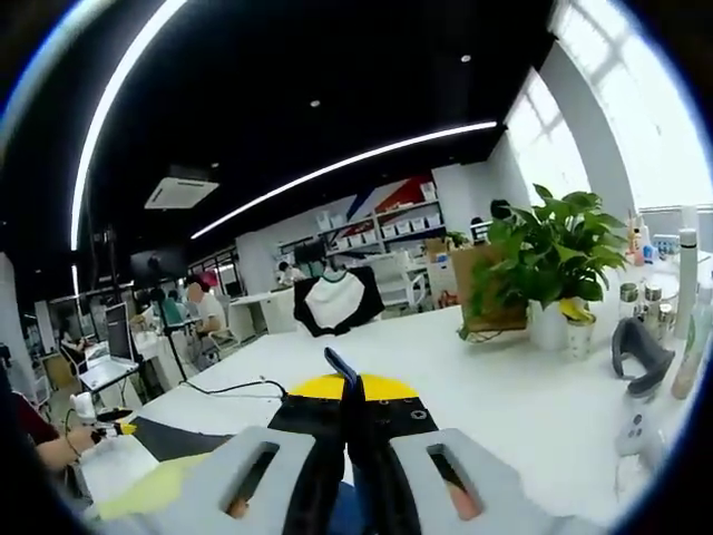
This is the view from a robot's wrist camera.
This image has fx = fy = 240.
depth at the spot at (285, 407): 7 centimeters
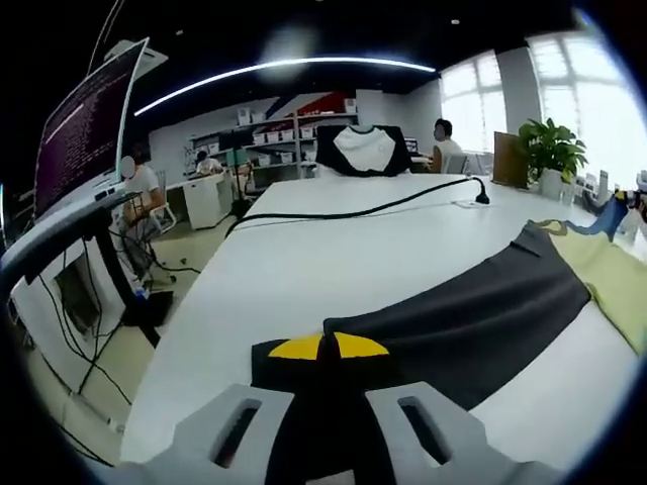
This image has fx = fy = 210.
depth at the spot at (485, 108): 215 centimeters
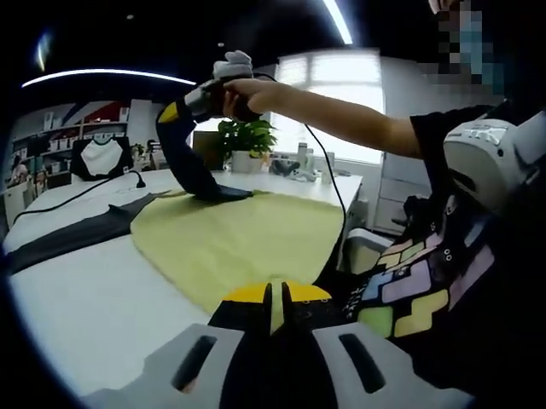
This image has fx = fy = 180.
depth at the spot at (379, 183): 194 centimeters
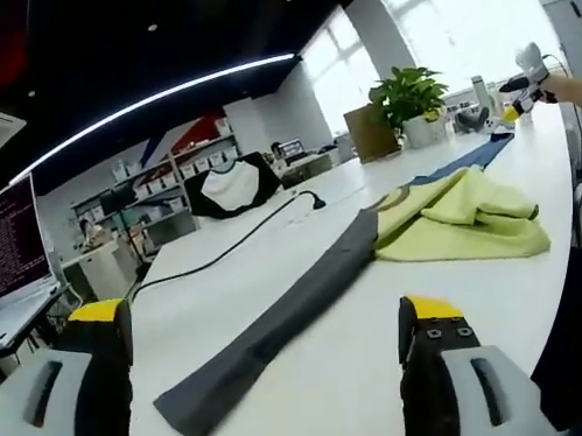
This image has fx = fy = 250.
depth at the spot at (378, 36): 227 centimeters
